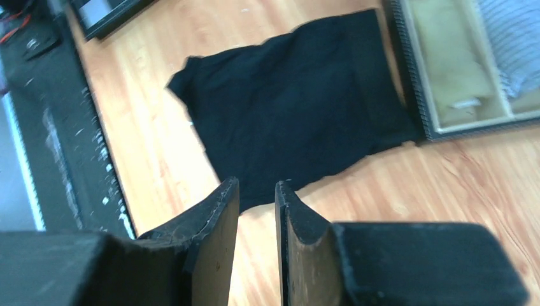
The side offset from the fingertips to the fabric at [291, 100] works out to 33 millimetres right.
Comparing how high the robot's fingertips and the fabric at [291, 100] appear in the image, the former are lower.
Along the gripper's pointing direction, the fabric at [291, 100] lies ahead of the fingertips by 162 millimetres.
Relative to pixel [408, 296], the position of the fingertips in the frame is higher.
